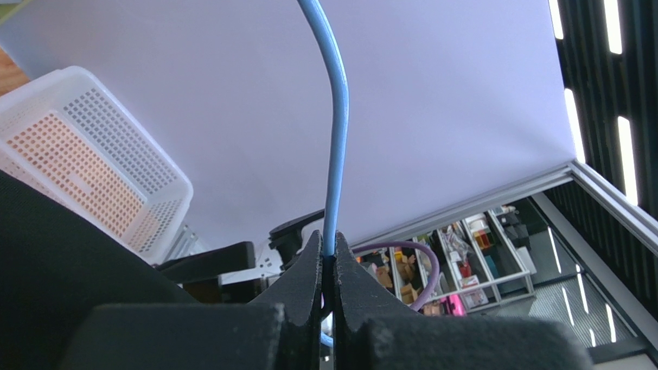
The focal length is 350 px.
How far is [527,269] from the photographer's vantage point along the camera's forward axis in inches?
158.83

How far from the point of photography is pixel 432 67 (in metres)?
0.683

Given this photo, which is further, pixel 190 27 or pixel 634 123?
pixel 634 123

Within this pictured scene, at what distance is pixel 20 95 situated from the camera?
1.823 feet

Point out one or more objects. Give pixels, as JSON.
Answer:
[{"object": "hanger", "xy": [334, 135]}]

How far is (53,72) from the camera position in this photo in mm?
626

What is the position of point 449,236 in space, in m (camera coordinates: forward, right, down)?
(4.830, 1.666, 0.706)

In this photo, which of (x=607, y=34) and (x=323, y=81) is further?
(x=607, y=34)

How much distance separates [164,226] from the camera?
2.475 ft

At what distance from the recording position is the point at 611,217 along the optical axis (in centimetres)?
339.7

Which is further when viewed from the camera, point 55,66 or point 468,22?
point 55,66

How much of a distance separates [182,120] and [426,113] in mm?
520

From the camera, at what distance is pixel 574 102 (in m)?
3.257

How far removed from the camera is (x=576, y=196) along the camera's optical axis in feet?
12.783

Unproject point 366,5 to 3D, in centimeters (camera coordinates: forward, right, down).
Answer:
(63.4, 6.7, -32.3)

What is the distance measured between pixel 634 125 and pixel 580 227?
186.7 centimetres

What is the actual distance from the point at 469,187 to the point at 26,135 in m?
0.904

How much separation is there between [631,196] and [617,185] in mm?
193
